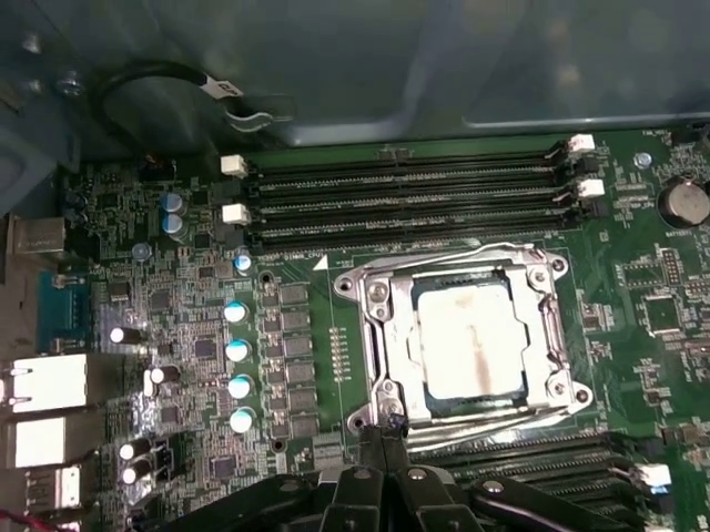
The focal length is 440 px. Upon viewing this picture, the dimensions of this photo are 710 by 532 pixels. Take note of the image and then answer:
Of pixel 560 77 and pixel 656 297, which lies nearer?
pixel 560 77

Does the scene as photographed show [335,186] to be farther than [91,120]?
Yes

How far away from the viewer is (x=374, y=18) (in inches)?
5.08

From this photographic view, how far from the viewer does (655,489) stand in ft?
0.534

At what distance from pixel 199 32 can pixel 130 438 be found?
146 millimetres

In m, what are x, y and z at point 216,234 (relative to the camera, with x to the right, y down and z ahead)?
(-0.054, -0.015, 0.175)

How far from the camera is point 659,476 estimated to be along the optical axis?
163 millimetres

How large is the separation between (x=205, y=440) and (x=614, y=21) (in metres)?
0.204

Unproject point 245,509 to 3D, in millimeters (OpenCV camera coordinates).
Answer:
(-23, 51, 93)

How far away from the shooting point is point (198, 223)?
18.6 centimetres

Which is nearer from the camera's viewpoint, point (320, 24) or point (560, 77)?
point (320, 24)

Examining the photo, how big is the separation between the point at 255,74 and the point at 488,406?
0.153 m

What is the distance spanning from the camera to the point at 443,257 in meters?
0.188

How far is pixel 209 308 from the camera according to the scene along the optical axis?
0.179 m

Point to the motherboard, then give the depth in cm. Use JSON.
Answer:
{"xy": [199, 344], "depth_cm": 17.6}

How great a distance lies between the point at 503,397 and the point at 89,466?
0.159 metres

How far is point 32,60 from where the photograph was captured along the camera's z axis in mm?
121

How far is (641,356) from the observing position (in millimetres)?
191
